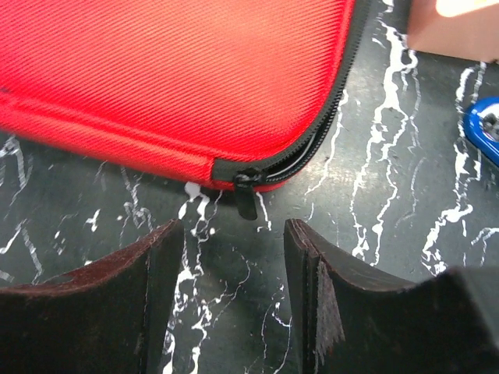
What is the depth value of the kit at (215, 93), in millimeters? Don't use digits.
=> One hundred fifty millimetres
